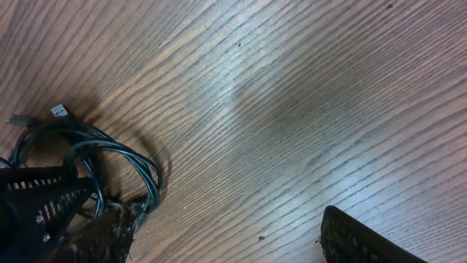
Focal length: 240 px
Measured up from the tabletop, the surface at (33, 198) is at 8.4 cm.
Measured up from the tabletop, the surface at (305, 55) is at 0.0 cm.
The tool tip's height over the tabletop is 13.6 cm.
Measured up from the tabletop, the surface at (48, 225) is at 7.8 cm.
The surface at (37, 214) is 8.6 cm above the tabletop.
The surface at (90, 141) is 1.6 cm above the tabletop.
